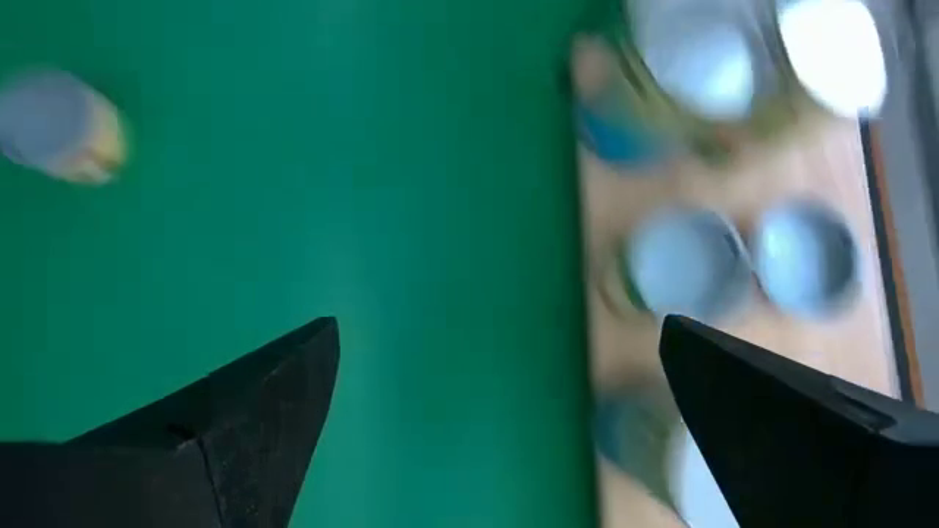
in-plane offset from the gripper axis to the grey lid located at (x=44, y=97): 0.287 m to the left; 0.050 m up
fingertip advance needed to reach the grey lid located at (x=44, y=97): 0.229 m
